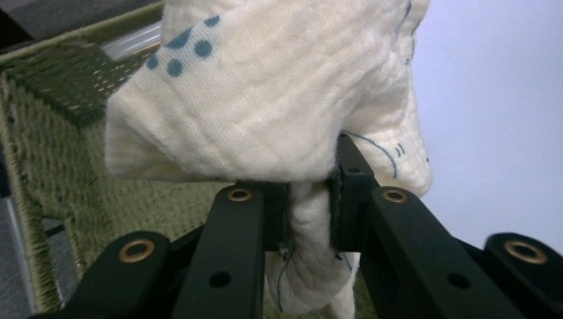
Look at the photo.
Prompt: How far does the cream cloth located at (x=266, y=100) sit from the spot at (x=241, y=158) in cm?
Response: About 1.7 centimeters.

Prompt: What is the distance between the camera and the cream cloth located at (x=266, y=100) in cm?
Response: Close to 7.7 centimeters.

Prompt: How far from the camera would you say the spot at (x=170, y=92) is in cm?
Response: Close to 7.2 centimeters.

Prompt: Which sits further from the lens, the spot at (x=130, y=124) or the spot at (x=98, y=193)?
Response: Probably the spot at (x=98, y=193).

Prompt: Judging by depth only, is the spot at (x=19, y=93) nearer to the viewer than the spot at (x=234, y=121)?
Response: No

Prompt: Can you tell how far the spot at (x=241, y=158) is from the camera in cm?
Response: It's roughly 7.6 centimeters from the lens.

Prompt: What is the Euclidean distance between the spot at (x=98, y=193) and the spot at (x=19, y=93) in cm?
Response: It comes to 12.4 centimeters.

